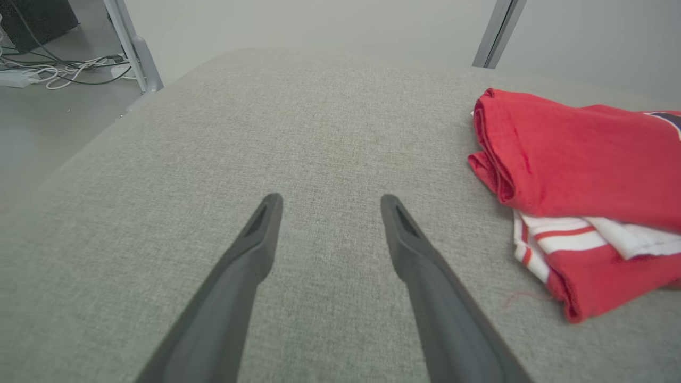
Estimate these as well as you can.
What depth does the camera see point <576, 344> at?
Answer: Roughly 123 mm.
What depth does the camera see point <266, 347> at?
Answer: Roughly 121 mm.
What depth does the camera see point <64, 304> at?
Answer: Roughly 132 mm.
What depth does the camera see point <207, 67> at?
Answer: Roughly 363 mm.
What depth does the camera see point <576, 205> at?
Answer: Roughly 153 mm.
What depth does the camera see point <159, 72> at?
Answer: Roughly 914 mm.
